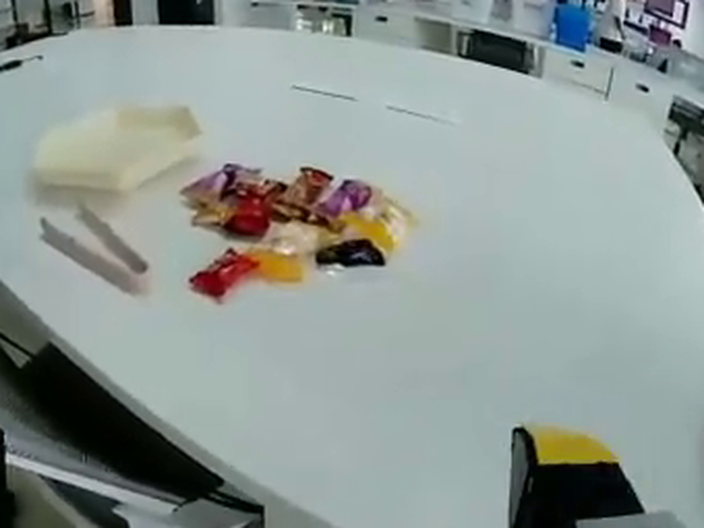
Question: How distant is the surface at (235, 230) from the surface at (230, 228)? Tell me briefly.
Answer: 0.004 m

Question: Is the surface at (622, 199) in front of the surface at (106, 96), as seen from the camera?
Answer: Yep

Question: I'm wondering how far the surface at (386, 330) is from the surface at (21, 143). Tell me briefly.
Answer: About 0.563 m apart.

Question: What's the camera's distance to the surface at (21, 143)? Tell me briefly.
Answer: It's about 0.474 m away.

